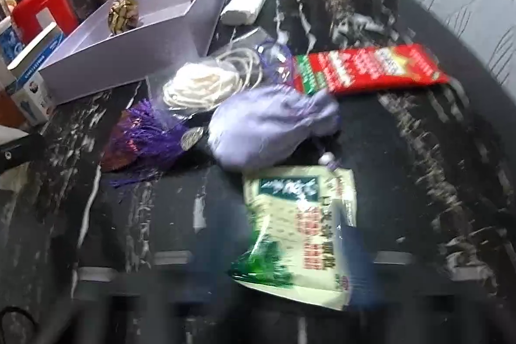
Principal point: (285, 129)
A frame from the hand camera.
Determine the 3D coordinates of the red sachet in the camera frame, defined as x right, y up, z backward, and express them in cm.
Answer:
[6.0, 5.1, -20.1]
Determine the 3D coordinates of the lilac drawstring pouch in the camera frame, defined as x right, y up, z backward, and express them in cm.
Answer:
[-1.2, 0.4, -14.3]
